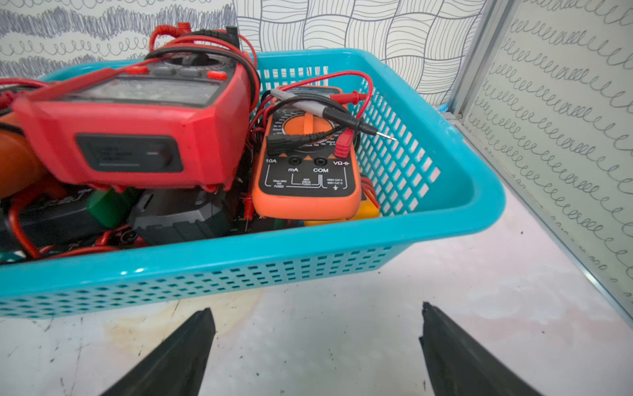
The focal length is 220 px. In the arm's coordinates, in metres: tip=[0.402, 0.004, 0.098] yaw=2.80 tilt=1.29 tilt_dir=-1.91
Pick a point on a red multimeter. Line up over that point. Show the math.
Red multimeter: pixel (148, 124)
Going straight down, the gripper lands at: (314, 370)
Error right in the image: about -0.070 m
Error up in the image: about 0.051 m
Image right, in the arm's axes = (cos(yaw), sin(yaw)) = (cos(2.80), sin(2.80)) = (-0.942, 0.335)
Image up, in the arm's axes = (-sin(yaw), cos(yaw)) = (-0.335, -0.942)
Move = error right * image right + error up * image up = -0.070 * (-0.942, 0.335) + 0.051 * (-0.335, -0.942) = (0.049, -0.071) m
New position = tip + move = (0.402, 0.004) + (0.049, -0.071) = (0.451, -0.067) m
Distance to move = sqrt(0.049^2 + (-0.071)^2) = 0.086 m
Lined up already (within 0.02 m)? 0.086 >= 0.02, so no
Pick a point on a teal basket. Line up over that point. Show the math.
Teal basket: pixel (438, 188)
Going straight down, the gripper lands at: (314, 370)
Error right in the image: about 0.080 m
Error up in the image: about 0.072 m
Image right, in the arm's axes = (cos(yaw), sin(yaw)) = (cos(2.80), sin(2.80)) = (-0.942, 0.335)
Image up, in the arm's axes = (-sin(yaw), cos(yaw)) = (-0.335, -0.942)
Move = error right * image right + error up * image up = 0.080 * (-0.942, 0.335) + 0.072 * (-0.335, -0.942) = (-0.099, -0.041) m
New position = tip + move = (0.402, 0.004) + (-0.099, -0.041) = (0.303, -0.037) m
Distance to move = sqrt((-0.099)^2 + (-0.041)^2) = 0.107 m
Lined up already (within 0.02 m)? 0.107 >= 0.02, so no
